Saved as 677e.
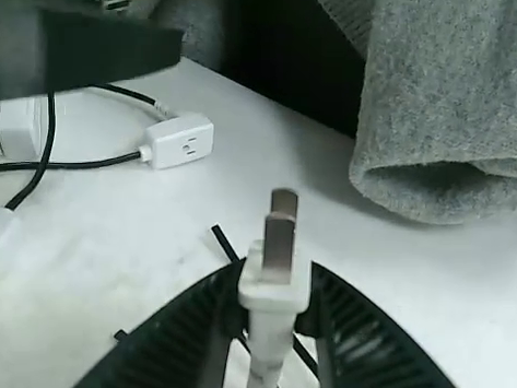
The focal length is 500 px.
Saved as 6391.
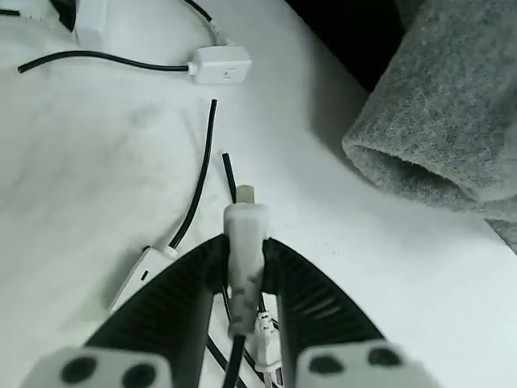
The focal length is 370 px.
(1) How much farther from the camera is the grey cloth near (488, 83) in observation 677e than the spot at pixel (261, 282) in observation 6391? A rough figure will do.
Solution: 159 mm
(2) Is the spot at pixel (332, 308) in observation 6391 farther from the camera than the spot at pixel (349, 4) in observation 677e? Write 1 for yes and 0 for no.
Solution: 0
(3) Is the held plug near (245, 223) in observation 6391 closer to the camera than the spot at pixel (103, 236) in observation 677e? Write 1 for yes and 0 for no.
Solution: 1
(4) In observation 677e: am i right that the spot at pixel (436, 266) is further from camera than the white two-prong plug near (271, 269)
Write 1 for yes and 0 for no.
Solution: 1
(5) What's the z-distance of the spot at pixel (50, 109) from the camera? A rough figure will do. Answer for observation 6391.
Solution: 270 mm
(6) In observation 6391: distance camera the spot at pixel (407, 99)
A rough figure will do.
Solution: 268 mm
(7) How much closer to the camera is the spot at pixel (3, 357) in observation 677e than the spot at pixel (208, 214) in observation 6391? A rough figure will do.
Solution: 49 mm
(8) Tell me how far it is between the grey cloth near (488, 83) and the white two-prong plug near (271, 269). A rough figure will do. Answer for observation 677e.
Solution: 230 mm
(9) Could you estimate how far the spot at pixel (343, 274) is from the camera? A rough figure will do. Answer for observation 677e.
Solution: 334 mm
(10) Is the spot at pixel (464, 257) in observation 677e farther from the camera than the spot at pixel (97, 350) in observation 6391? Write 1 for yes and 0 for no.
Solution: 1
